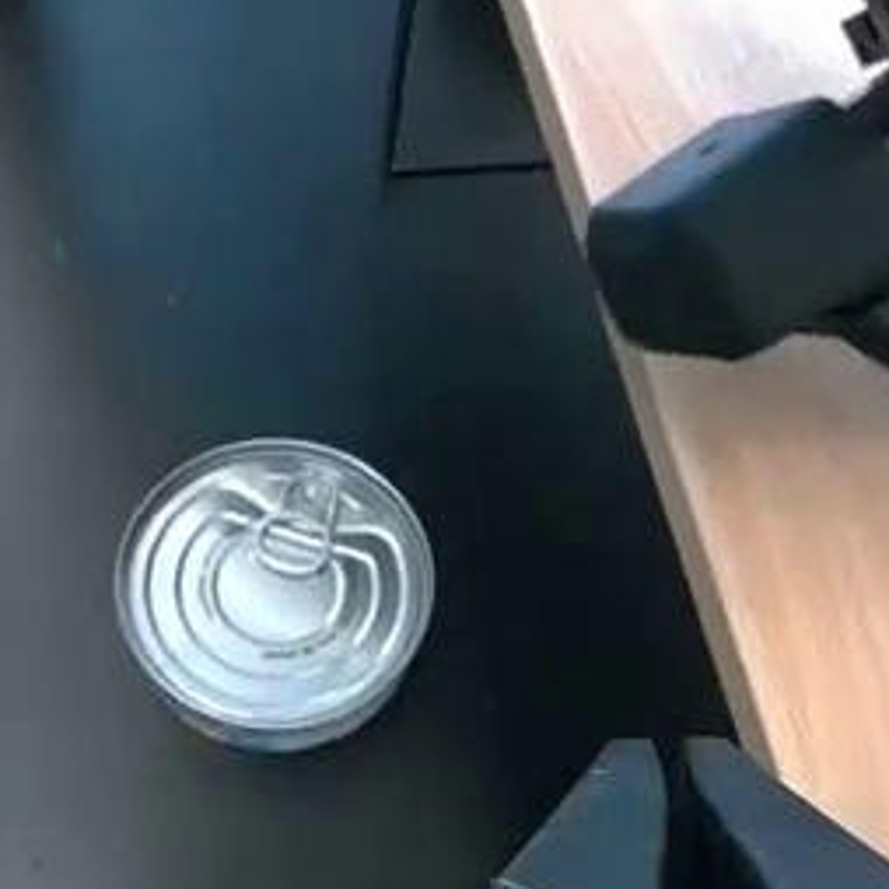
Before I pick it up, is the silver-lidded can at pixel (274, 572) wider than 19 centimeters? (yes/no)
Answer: No
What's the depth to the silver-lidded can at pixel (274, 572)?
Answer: Roughly 32.1 centimeters
